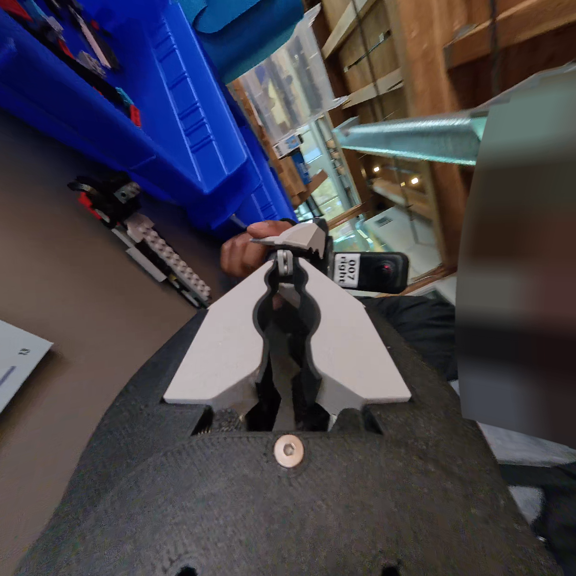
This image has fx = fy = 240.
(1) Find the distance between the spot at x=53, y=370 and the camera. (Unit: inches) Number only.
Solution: 4.3
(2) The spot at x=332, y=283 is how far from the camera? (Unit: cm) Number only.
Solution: 11.0
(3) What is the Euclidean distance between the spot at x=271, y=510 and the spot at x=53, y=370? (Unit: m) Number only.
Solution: 0.122
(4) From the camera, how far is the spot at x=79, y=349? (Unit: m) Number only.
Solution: 0.122
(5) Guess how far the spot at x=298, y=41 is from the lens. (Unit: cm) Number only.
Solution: 130.6
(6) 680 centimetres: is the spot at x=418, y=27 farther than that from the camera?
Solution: No
